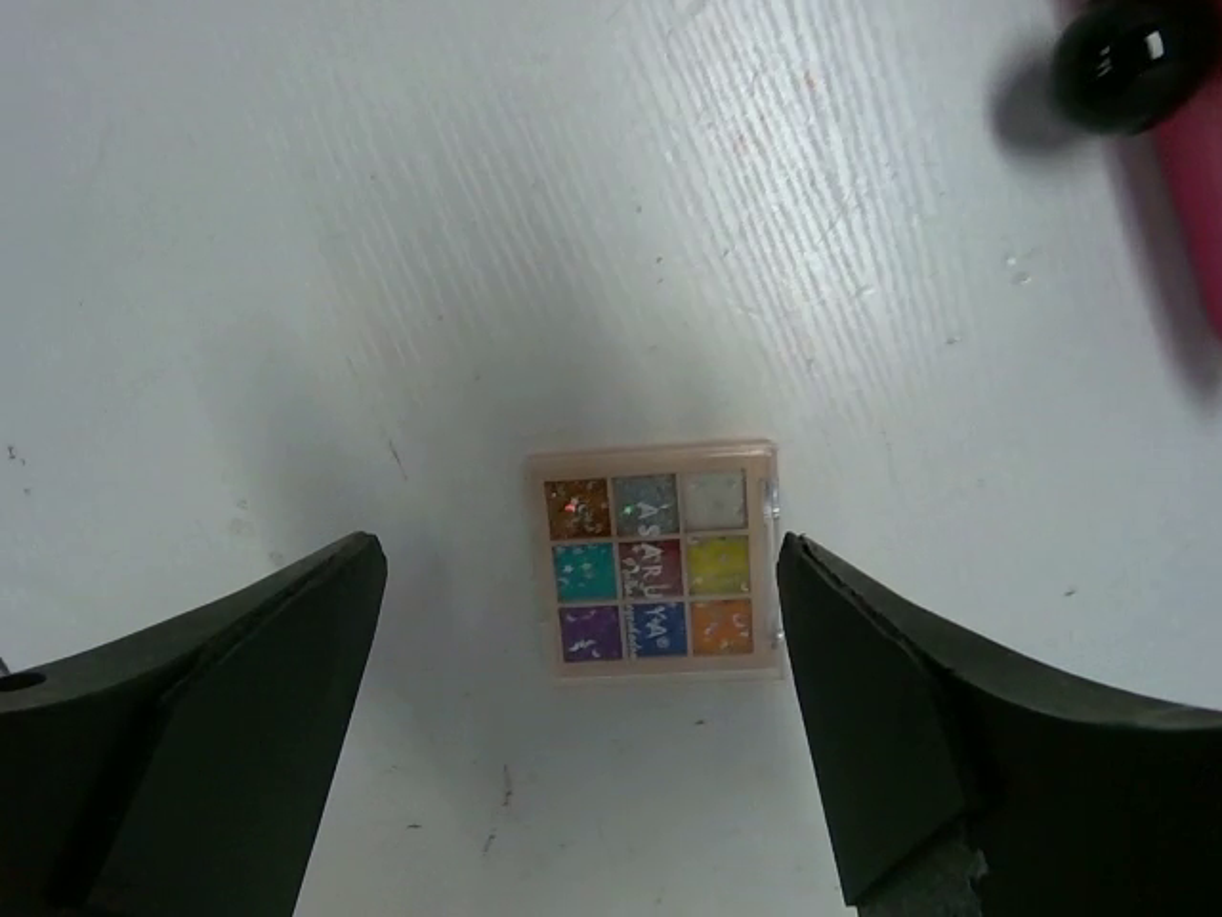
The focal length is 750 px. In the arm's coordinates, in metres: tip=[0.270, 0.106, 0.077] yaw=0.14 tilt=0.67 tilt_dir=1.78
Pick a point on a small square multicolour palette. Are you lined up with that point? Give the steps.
Small square multicolour palette: at (655, 535)
Where the gripper would land if it went straight down: (601, 480)
Offset right in the image ≈ 0.016 m
Offset up in the image ≈ -0.015 m
Image right, in the arm's axes = (cos(yaw), sin(yaw)) = (cos(0.14), sin(0.14)) = (0.990, 0.140)
Image up, in the arm's axes = (-sin(yaw), cos(yaw)) = (-0.140, 0.990)
Move = offset right · image right + offset up · image up = 0.016 · (0.990, 0.140) + (-0.015) · (-0.140, 0.990) = (0.018, -0.013) m
New position = tip + move = (0.270, 0.106) + (0.018, -0.013) = (0.288, 0.093) m
Length of the move = √(0.018² + (-0.013)²) = 0.022 m
Lined up (within 0.02 m)? 0.022 ≥ 0.02, so no
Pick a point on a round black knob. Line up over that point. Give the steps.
Round black knob: at (1135, 58)
Where the gripper would land if it went straight down: (601, 480)
Offset right in the image ≈ 0.110 m
Offset up in the image ≈ 0.099 m
Image right, in the arm's axes = (cos(yaw), sin(yaw)) = (cos(0.14), sin(0.14)) = (0.990, 0.140)
Image up, in the arm's axes = (-sin(yaw), cos(yaw)) = (-0.140, 0.990)
Move = offset right · image right + offset up · image up = 0.110 · (0.990, 0.140) + 0.099 · (-0.140, 0.990) = (0.095, 0.113) m
New position = tip + move = (0.270, 0.106) + (0.095, 0.113) = (0.365, 0.219) m
Length of the move = √(0.095² + 0.113²) = 0.148 m
Lined up already (within 0.02 m)? 0.148 ≥ 0.02, so no
